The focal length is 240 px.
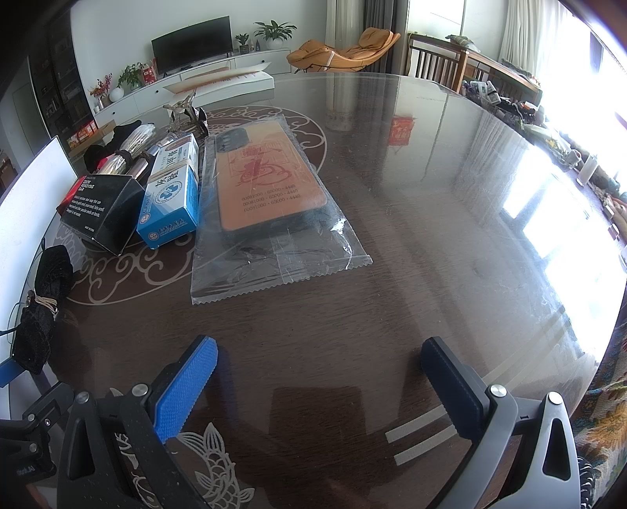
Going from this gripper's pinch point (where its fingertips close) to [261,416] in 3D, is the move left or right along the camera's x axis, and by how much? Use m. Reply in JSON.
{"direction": "left", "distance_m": 0.027}

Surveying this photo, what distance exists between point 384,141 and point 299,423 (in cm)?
26.0

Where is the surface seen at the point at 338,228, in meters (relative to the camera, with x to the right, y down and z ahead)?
(0.012, -0.025, 0.143)

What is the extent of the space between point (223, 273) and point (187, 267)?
3.7cm

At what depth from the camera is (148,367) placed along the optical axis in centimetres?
10.3

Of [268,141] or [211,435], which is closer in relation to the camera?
[211,435]

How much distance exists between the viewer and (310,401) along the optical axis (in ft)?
0.33

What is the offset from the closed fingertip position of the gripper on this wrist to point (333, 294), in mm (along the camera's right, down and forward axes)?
(7, -23, 1)

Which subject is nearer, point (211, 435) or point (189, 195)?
point (211, 435)

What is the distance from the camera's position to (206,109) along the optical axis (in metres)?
0.31

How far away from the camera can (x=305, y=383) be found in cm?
10.4

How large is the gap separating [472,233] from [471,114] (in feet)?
1.28

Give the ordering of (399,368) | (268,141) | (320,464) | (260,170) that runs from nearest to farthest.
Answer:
(320,464) → (399,368) → (260,170) → (268,141)

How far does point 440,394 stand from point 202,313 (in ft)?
0.42

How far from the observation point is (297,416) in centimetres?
9.6

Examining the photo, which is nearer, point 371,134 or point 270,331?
point 270,331

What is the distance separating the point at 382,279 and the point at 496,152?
12.06 inches

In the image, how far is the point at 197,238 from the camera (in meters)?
0.14

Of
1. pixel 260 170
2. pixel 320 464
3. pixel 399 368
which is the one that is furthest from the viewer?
pixel 260 170

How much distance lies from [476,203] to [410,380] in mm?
167

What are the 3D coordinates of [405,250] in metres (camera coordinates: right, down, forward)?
(0.056, -0.012, 0.147)

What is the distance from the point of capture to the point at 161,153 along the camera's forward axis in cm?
18.6

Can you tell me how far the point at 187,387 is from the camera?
0.08m

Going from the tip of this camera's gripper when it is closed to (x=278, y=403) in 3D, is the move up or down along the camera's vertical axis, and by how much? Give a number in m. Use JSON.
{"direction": "down", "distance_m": 0.026}

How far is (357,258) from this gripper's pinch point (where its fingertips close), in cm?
4.8

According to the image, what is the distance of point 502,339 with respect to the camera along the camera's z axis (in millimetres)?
111

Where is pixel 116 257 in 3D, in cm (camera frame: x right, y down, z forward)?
(-16.2, -1.0, 14.4)
